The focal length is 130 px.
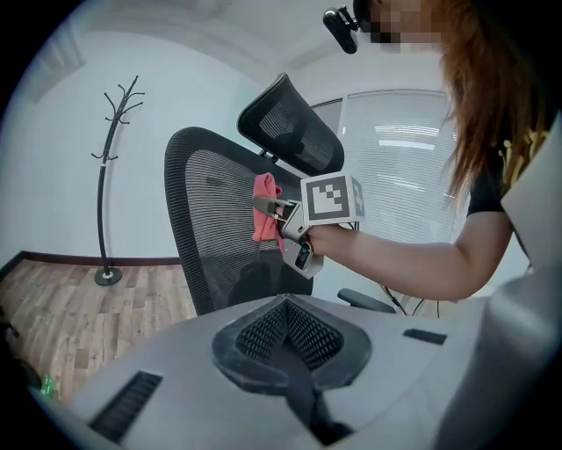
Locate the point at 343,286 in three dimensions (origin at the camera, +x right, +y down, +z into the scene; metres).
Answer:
(0.571, 0.545, 1.094)

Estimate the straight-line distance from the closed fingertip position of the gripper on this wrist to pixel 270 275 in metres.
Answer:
0.25

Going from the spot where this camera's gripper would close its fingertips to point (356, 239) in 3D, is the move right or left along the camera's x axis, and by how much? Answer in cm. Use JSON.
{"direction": "right", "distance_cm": 9.1}

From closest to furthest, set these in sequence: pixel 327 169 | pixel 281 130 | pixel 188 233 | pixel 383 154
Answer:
pixel 188 233 → pixel 281 130 → pixel 327 169 → pixel 383 154

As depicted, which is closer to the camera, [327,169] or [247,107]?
[247,107]

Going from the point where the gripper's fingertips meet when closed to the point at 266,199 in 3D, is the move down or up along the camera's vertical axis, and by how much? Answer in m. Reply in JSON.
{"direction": "up", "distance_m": 0.106}

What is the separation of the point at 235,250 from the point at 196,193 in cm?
13.8

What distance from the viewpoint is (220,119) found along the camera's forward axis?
1.16 m

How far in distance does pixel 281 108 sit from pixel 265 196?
0.19 m

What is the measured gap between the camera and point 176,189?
0.576 ft

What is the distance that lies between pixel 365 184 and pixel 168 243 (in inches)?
80.13

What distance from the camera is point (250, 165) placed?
0.994 ft

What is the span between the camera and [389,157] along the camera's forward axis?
860 millimetres

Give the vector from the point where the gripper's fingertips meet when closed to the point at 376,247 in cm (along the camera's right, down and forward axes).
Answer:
(11.5, -2.8, 4.0)

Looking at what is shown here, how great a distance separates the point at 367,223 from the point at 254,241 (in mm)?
1045

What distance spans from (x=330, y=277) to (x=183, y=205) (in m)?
1.29

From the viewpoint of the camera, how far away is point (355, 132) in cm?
105.0

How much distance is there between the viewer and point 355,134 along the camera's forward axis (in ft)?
3.45

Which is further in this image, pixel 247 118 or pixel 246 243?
pixel 246 243

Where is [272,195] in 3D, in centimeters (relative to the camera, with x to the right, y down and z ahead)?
(-1.8, -6.3, 25.6)

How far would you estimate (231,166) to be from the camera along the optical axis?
0.26 meters

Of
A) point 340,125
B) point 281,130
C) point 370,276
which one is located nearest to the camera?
point 370,276

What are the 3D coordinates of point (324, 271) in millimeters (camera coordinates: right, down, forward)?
(423, 429, 1239)

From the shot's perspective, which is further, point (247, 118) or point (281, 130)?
point (281, 130)

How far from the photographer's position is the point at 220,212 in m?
0.25

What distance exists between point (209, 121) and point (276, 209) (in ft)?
5.21

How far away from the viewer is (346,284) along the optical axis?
1.08 metres
